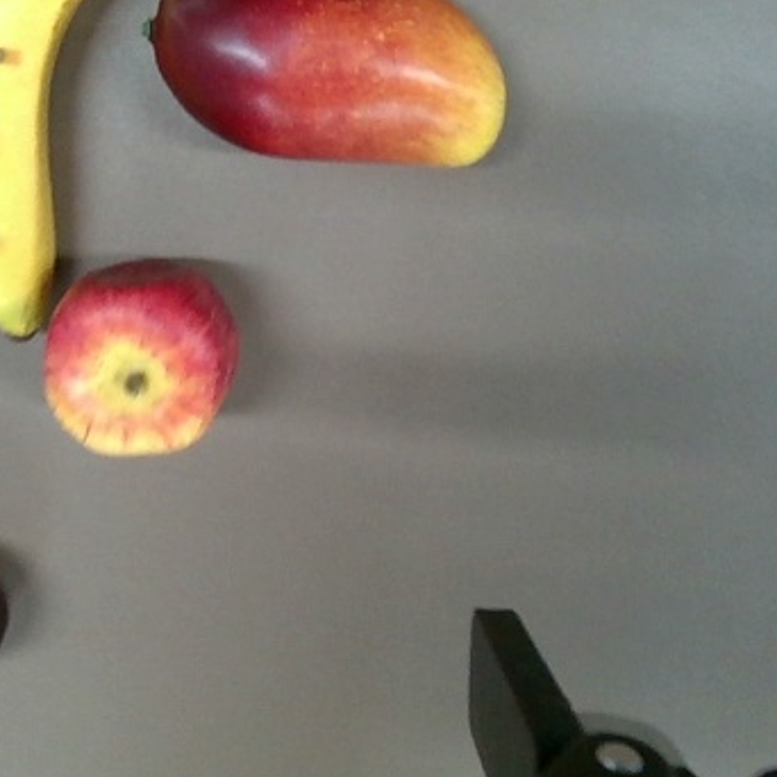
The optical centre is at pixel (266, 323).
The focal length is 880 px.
### Relative to the camera, where is the apple? Axes are x right, y down, z forward; units are m.
(-0.043, 0.012, 0.297)

### Vector, fingertips to the banana, camera axes x right, y down, z forward, m.
(-0.073, -0.151, 0.135)

